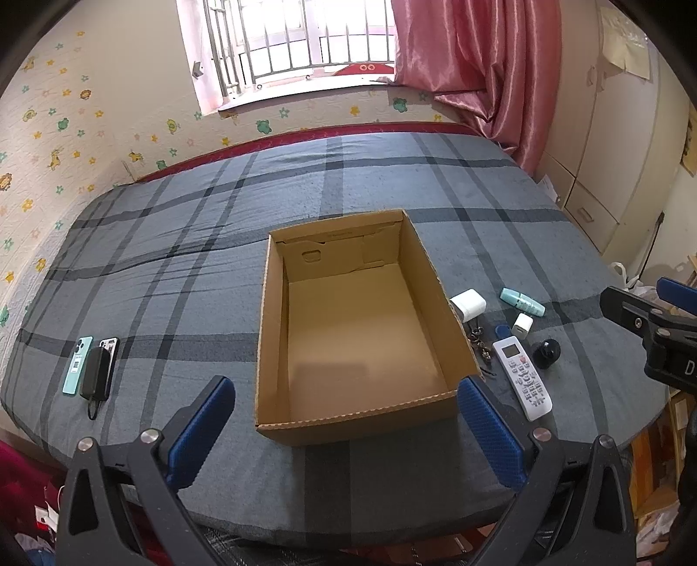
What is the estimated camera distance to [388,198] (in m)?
0.620

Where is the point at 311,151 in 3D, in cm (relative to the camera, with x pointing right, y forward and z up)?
(-11.3, 82.6, 52.1)

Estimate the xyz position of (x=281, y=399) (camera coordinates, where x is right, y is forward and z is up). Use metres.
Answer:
(-0.075, 0.303, -0.118)

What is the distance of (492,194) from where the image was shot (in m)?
0.610

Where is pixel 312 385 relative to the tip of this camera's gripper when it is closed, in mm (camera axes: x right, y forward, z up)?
(-43, 225, -82)

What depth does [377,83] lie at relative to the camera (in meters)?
0.962

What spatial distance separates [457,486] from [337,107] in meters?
1.451

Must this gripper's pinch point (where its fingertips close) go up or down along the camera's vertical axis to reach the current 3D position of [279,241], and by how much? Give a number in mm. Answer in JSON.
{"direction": "up", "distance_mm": 130}

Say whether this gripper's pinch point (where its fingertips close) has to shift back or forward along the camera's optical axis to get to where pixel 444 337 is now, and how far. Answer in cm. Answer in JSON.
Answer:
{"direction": "forward", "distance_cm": 18.8}

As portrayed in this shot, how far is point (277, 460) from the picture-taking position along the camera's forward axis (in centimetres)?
28.9

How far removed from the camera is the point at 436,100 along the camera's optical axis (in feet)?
3.240

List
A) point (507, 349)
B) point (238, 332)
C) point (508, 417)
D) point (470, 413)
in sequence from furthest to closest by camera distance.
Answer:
point (238, 332)
point (507, 349)
point (470, 413)
point (508, 417)

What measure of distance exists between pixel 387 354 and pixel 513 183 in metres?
0.676

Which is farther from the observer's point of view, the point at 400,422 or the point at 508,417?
the point at 400,422

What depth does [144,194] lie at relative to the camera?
84.9 cm

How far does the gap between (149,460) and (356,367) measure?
0.328 meters

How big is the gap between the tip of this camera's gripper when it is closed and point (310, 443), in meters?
0.207

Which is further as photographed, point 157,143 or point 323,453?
point 157,143

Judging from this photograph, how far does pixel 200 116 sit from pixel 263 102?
0.361 metres

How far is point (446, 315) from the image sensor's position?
0.297m

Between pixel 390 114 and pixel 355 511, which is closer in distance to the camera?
pixel 355 511

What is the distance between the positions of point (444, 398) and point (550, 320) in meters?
0.304

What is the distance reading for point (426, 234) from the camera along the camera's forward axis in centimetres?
52.5

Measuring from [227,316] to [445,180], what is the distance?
2.149 ft

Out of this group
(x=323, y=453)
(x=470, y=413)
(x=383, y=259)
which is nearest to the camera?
(x=470, y=413)

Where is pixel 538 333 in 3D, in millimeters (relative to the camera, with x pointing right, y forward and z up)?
(321, 354, -53)

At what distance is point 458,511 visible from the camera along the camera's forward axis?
22.4cm
